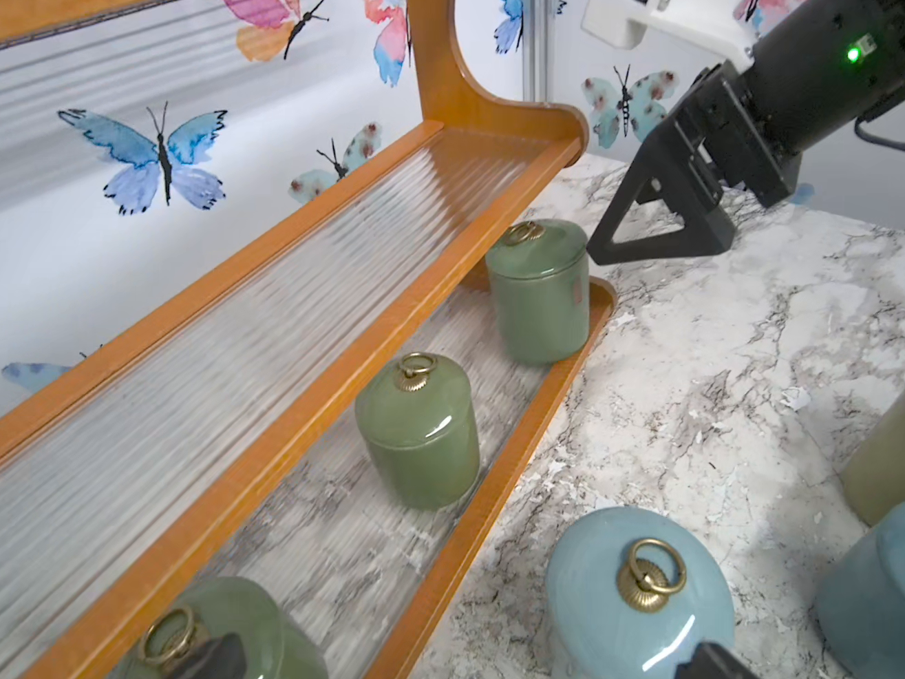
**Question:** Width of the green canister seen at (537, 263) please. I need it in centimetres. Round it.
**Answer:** approximately 7 cm

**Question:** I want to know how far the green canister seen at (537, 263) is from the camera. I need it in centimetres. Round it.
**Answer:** approximately 34 cm

